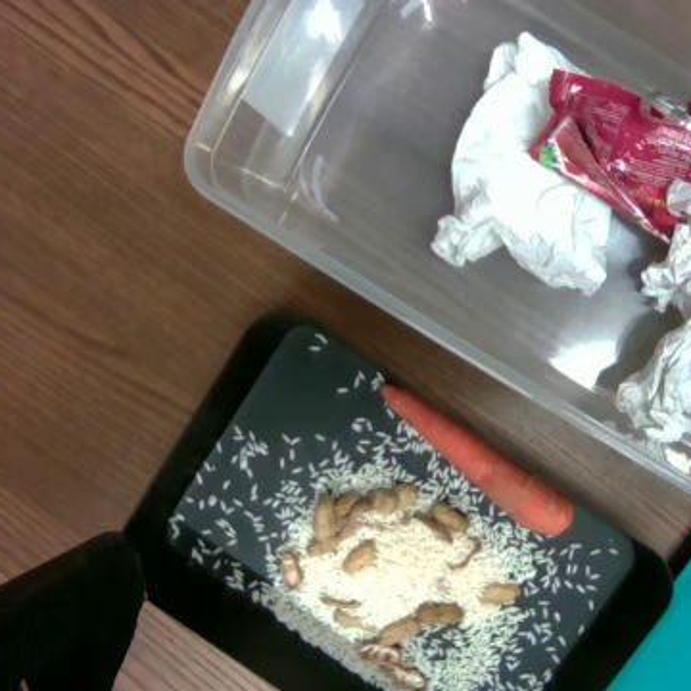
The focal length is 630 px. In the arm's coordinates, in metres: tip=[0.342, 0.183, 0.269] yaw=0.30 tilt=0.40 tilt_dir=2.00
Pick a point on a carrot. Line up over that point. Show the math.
Carrot: pixel (528, 500)
Spot straight below the gripper: (462, 379)
Offset right in the image ≈ 0.038 m
Offset up in the image ≈ -0.063 m
Image right, in the arm's axes = (cos(yaw), sin(yaw)) = (cos(0.30), sin(0.30)) = (0.955, 0.296)
Image up, in the arm's axes = (-sin(yaw), cos(yaw)) = (-0.296, 0.955)
Move = offset right * image right + offset up * image up = 0.038 * (0.955, 0.296) + (-0.063) * (-0.296, 0.955) = (0.055, -0.049) m
Goal = tip + move = (0.342, 0.183) + (0.055, -0.049) = (0.397, 0.134) m
Distance to move = sqrt(0.055^2 + (-0.049)^2) = 0.074 m
Already lined up (within 0.02 m)? 0.074 >= 0.02, so no
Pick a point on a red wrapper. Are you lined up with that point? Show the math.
Red wrapper: pixel (622, 144)
Spot straight below the gripper: (462, 379)
Offset right in the image ≈ 0.079 m
Offset up in the image ≈ 0.123 m
Image right, in the arm's axes = (cos(yaw), sin(yaw)) = (cos(0.30), sin(0.30)) = (0.955, 0.296)
Image up, in the arm's axes = (-sin(yaw), cos(yaw)) = (-0.296, 0.955)
Move = offset right * image right + offset up * image up = 0.079 * (0.955, 0.296) + 0.123 * (-0.296, 0.955) = (0.039, 0.141) m
Goal = tip + move = (0.342, 0.183) + (0.039, 0.141) = (0.381, 0.324) m
Distance to move = sqrt(0.039^2 + 0.141^2) = 0.146 m
Lined up (within 0.02 m)? 0.146 >= 0.02, so no
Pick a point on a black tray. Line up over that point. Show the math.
Black tray: pixel (290, 357)
Spot straight below the gripper: (462, 379)
Offset right in the image ≈ -0.102 m
Offset up in the image ≈ 0.012 m
Image right, in the arm's axes = (cos(yaw), sin(yaw)) = (cos(0.30), sin(0.30)) = (0.955, 0.296)
Image up, in the arm's axes = (-sin(yaw), cos(yaw)) = (-0.296, 0.955)
Move = offset right * image right + offset up * image up = -0.102 * (0.955, 0.296) + 0.012 * (-0.296, 0.955) = (-0.101, -0.019) m
Goal = tip + move = (0.342, 0.183) + (-0.101, -0.019) = (0.241, 0.164) m
Distance to move = sqrt((-0.101)^2 + (-0.019)^2) = 0.103 m
Already lined up (within 0.02 m)? 0.103 >= 0.02, so no
